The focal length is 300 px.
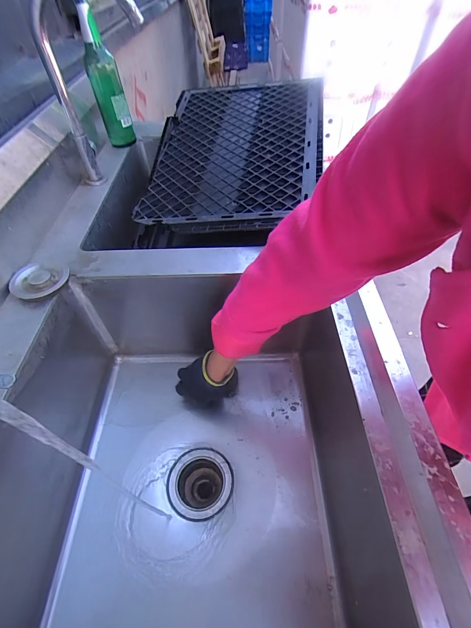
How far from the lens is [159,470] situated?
52.1 centimetres

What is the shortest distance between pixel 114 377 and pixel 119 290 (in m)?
0.220

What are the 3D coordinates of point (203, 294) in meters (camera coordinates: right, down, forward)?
(-0.056, -0.033, 0.531)

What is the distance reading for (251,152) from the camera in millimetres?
655

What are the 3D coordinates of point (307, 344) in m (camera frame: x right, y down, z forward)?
(0.157, 0.067, 0.647)

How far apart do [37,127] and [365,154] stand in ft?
2.158

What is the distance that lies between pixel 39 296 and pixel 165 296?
18.6cm

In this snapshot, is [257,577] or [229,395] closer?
[257,577]

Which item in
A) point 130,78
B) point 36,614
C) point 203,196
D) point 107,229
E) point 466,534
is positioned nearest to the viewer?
point 466,534

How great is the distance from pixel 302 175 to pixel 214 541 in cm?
64.3

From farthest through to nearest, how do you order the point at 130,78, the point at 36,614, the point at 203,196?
the point at 130,78 > the point at 203,196 > the point at 36,614

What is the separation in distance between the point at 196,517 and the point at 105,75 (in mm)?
919

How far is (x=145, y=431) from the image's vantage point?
0.564 meters

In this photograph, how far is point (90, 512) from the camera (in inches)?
18.86

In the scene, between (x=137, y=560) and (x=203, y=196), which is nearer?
(x=137, y=560)

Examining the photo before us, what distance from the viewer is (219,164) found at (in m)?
0.654

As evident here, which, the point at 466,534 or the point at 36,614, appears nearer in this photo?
the point at 466,534

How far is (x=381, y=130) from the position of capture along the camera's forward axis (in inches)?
7.53

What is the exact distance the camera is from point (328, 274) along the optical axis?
279 millimetres

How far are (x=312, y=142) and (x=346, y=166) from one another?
48.7cm

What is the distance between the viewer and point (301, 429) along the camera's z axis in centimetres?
55.7

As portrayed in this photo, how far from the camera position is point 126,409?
0.594m

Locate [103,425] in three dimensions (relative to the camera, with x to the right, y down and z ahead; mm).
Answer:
(-253, 214, 575)
